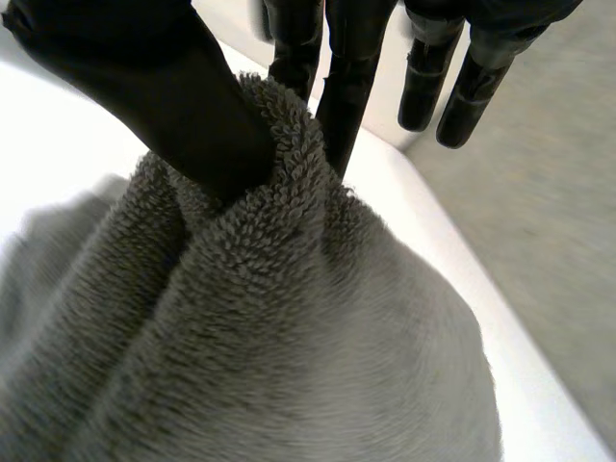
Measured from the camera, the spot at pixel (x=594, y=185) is 56.5 cm away.
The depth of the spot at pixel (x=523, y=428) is 46.0 cm.
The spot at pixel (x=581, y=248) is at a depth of 56.2 cm.
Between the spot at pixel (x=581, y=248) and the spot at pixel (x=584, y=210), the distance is 5.9 cm.
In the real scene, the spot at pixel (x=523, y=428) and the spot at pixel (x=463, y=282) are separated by 23.9 cm, point to point.
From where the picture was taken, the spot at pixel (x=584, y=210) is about 56.7 cm away.
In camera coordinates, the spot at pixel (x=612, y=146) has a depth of 55.7 cm.
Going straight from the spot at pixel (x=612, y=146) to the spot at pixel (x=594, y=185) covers 6.0 cm.
